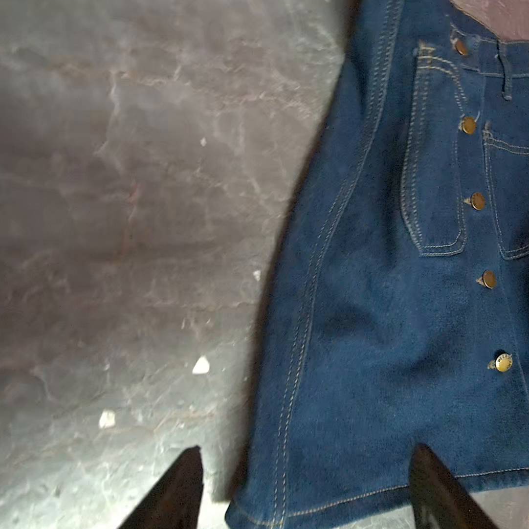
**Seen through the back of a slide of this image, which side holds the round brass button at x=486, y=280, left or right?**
left

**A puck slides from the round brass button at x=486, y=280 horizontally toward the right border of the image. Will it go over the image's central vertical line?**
no

